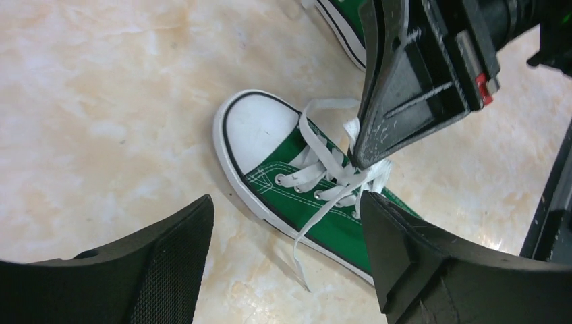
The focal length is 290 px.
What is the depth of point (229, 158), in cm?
23.2
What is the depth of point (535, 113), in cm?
43.1
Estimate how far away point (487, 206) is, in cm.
35.4
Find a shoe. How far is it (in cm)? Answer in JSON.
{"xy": [299, 185], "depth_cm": 22.8}
